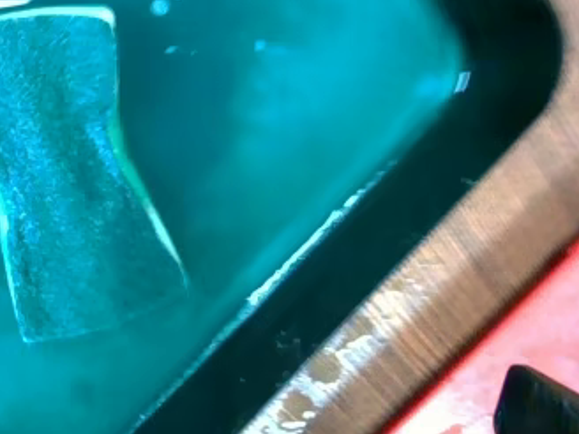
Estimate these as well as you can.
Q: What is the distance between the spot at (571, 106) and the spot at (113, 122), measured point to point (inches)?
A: My estimate is 7.8 in.
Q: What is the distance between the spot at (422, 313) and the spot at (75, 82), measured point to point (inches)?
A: My estimate is 6.7 in.
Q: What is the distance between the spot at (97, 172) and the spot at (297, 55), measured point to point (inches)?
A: My estimate is 3.3 in.
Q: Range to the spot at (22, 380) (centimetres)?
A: Depth: 18.3 cm.
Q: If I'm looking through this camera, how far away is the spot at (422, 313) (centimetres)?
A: I'd estimate 25.1 cm.
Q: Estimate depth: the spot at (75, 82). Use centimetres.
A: 14.9 cm from the camera.
